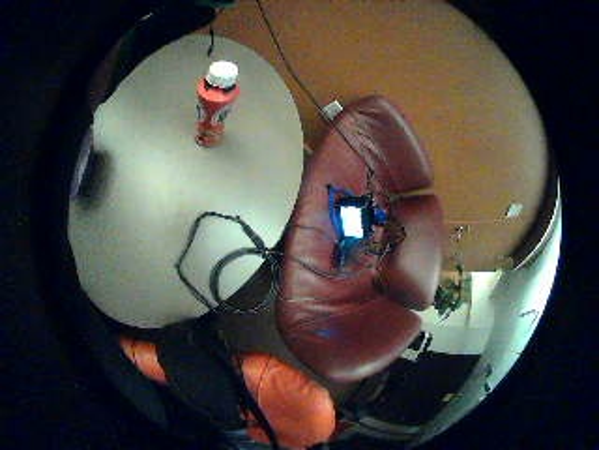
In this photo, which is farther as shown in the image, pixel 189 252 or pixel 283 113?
pixel 283 113

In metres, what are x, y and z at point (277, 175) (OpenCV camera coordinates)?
(-0.070, -0.111, 0.367)

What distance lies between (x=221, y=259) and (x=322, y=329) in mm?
272

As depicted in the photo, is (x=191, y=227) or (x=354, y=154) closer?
(x=191, y=227)

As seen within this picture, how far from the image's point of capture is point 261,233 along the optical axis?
33.0cm

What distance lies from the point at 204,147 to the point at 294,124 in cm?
28.6

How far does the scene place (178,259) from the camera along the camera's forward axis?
21.4cm

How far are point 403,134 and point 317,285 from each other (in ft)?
2.254

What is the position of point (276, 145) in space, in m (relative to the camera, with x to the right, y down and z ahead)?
(-0.078, -0.201, 0.367)

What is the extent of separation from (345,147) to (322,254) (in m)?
0.410

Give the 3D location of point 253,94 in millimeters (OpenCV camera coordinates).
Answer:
(-152, -368, 323)

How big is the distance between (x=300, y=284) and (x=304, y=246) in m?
0.099

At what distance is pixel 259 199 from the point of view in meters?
0.333

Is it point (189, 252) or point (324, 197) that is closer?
point (189, 252)

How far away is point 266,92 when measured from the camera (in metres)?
0.348

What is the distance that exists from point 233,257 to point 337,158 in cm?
45.8

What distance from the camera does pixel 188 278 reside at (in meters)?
0.221

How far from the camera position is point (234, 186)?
300 millimetres

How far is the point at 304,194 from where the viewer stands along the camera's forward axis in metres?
0.402

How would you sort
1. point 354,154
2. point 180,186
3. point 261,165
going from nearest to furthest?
point 180,186 < point 261,165 < point 354,154

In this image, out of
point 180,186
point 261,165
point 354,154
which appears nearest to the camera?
point 180,186

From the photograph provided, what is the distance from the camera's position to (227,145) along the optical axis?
290 mm

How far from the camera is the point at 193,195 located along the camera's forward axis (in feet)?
0.800
